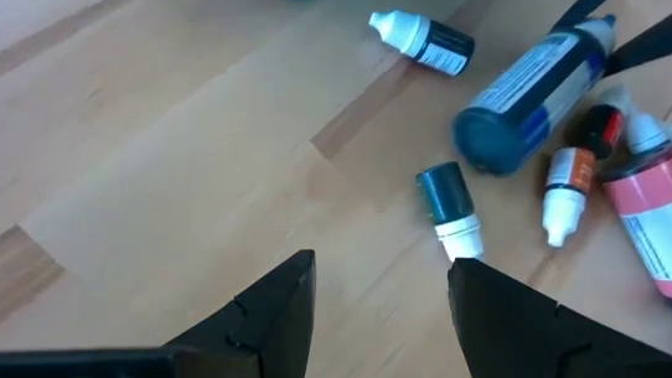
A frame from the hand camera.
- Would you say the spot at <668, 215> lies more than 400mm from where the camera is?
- No
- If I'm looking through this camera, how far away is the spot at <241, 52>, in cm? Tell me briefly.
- Looking through the camera, the spot at <241, 52> is about 17.0cm away.
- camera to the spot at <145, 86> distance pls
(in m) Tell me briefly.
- The camera sees the spot at <145, 86> at a depth of 0.156m.
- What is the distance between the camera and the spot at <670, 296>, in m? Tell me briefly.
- From the lens, the spot at <670, 296> is about 0.186m away.
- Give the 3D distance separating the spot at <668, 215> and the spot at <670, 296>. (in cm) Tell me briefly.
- The spot at <668, 215> and the spot at <670, 296> are 4.2cm apart.
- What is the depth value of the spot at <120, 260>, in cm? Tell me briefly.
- Relative to the camera, the spot at <120, 260> sits at a depth of 14.1cm.
